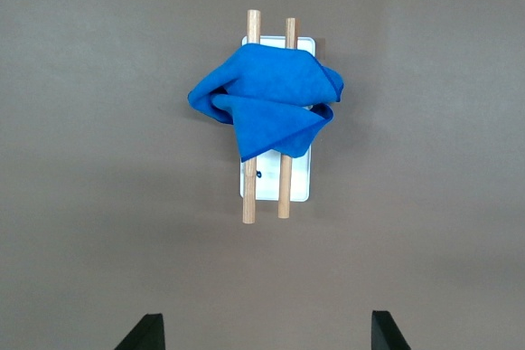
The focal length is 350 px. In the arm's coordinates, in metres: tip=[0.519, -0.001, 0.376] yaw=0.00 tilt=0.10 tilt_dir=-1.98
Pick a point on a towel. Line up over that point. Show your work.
Towel: at (257, 91)
Going straight down, the gripper lands at: (295, 182)
Error right in the image ≈ -0.034 m
Error up in the image ≈ 0.123 m
Image right, in the arm's axes = (cos(yaw), sin(yaw)) = (cos(0.00), sin(0.00)) = (1.000, 0.000)
Image up, in the arm's axes = (-sin(yaw), cos(yaw)) = (0.000, 1.000)
Move = error right × image right + error up × image up = -0.034 × (1.000, 0.000) + 0.123 × (0.000, 1.000) = (-0.034, 0.123) m
Goal = tip + move = (0.519, -0.001) + (-0.034, 0.123) = (0.485, 0.122) m
Length of the move = √((-0.034)² + 0.123²) = 0.128 m
Lined up before moving (within 0.02 m)? 0.128 ≥ 0.02, so no
